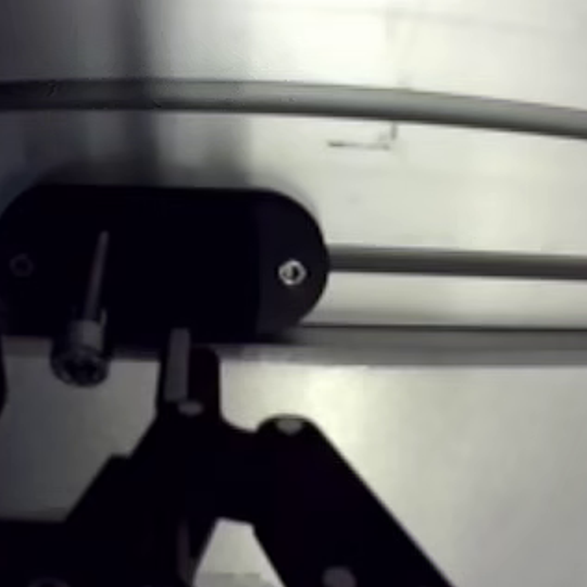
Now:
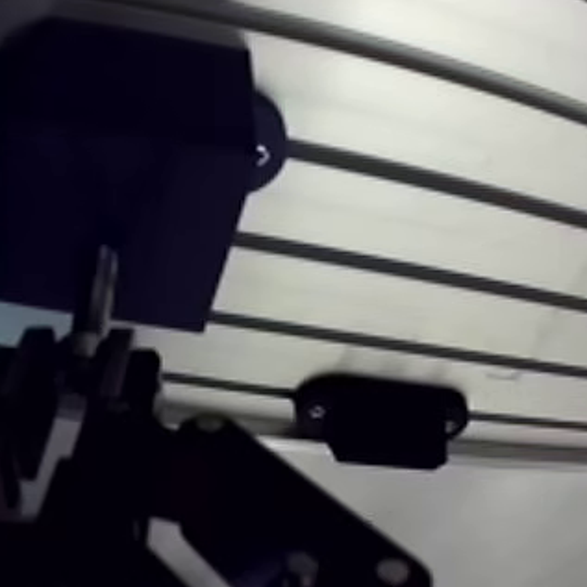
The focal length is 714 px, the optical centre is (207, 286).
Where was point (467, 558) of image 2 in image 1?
out of view
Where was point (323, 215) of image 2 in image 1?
out of view
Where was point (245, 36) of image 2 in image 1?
out of view
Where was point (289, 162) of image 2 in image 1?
out of view
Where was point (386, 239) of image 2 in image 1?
out of view
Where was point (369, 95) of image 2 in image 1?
out of view
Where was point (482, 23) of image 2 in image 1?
out of view
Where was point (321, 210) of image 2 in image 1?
out of view
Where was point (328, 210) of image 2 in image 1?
out of view
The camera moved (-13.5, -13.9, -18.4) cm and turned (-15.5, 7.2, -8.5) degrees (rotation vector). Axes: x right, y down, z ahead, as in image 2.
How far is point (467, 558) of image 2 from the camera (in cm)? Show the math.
Match in image 1: out of view, so can't triangulate
Depth by eye ≈ 51.6 cm
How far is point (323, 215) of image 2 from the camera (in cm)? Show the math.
Match in image 1: out of view, so can't triangulate
Depth by eye ≈ 29.5 cm
